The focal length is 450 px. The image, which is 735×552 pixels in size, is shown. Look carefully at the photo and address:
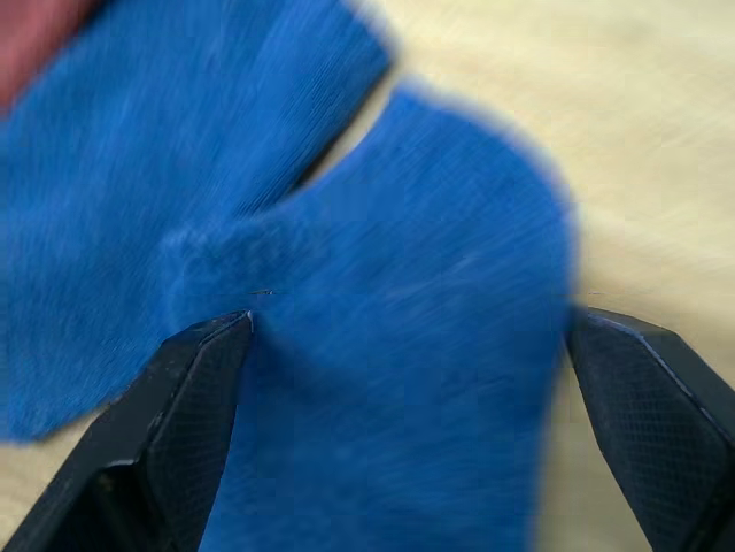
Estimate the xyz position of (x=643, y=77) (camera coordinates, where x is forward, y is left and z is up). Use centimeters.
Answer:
(11.5, -7.2, 5.1)

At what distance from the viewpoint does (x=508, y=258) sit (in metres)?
0.096

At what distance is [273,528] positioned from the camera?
0.091 meters

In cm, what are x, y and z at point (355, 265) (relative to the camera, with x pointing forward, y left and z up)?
(10.0, 0.3, 0.2)

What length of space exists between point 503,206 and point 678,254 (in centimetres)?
4.5

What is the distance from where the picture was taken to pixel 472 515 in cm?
8.8

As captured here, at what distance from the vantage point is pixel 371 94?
11.5 cm

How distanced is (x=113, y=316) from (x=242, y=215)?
3.8cm

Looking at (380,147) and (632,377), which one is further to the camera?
(380,147)

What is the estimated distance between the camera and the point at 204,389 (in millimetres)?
76

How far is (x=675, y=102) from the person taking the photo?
4.46 inches

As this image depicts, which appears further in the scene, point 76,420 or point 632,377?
point 76,420

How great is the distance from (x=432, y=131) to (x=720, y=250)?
0.242 ft

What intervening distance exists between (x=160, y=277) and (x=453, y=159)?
7.3 centimetres

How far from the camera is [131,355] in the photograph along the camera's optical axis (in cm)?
10.1

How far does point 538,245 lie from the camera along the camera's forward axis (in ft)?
0.317

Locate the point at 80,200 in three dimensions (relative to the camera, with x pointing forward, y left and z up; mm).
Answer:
(109, 71, 18)

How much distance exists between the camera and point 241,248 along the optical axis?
3.99 inches

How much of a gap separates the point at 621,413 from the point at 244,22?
0.418ft

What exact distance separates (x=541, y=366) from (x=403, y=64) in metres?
0.087
